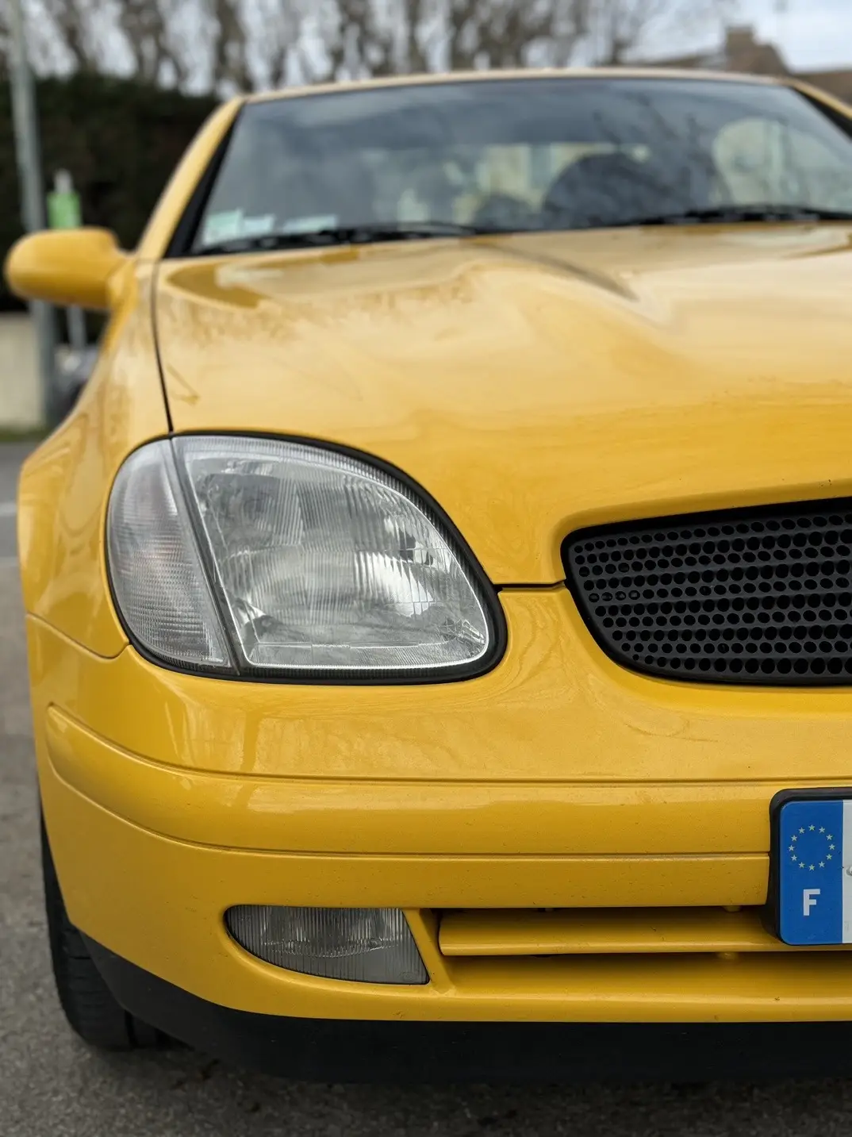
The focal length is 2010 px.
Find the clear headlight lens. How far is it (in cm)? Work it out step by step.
Pixel: (288, 565)
Edge pixels: (110, 517), (489, 616)
Size in the image = √((489 − 110)² + (616 − 517)²) = 392 px
Actual size ≈ 39.6 cm
Depth = focal length × actual size ÷ size in the image = 2010 × 39.6 ÷ 392 = 203.1 cm
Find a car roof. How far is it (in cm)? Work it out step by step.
Pixel: (523, 76)
Edge pixels: (246, 99), (773, 76)
Size in the image = √((773 − 246)² + (99 − 76)²) = 528 px
Actual size ≈ 92.4 cm
Depth = focal length × actual size ÷ size in the image = 2010 × 92.4 ÷ 528 = 351.8 cm
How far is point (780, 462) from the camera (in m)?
1.994
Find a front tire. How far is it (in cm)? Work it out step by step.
Pixel: (84, 976)
Edge pixels: (41, 823), (118, 1048)
Size in the image = √((118 − 41)² + (1048 − 823)²) = 238 px
Actual size ≈ 27.7 cm
Depth = focal length × actual size ÷ size in the image = 2010 × 27.7 ÷ 238 = 233.9 cm
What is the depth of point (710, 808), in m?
1.871
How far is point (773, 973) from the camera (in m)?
1.919
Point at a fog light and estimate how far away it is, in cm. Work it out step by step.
Pixel: (330, 940)
Edge pixels: (225, 922), (419, 956)
Size in the image = √((419 − 225)² + (956 − 922)²) = 197 px
Actual size ≈ 19.0 cm
Depth = focal length × actual size ÷ size in the image = 2010 × 19.0 ÷ 197 = 193.9 cm
